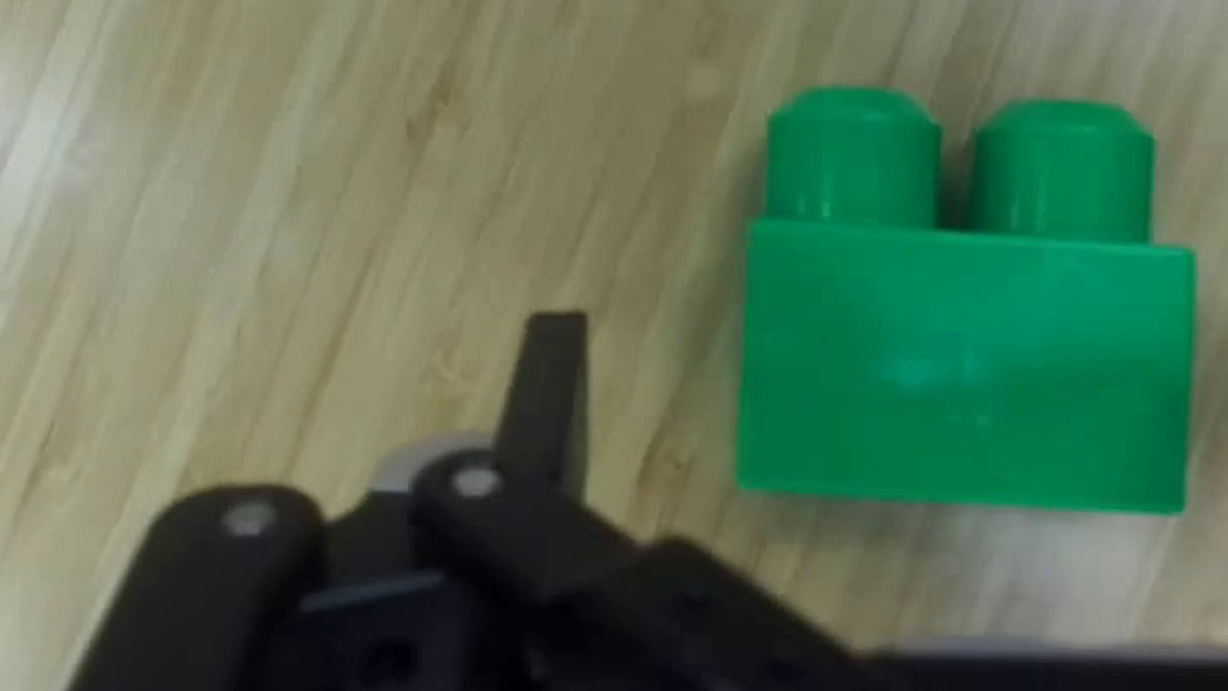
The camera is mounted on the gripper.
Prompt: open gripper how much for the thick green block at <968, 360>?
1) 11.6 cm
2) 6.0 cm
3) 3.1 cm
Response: 2) 6.0 cm

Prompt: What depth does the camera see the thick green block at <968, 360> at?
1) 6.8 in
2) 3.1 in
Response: 1) 6.8 in

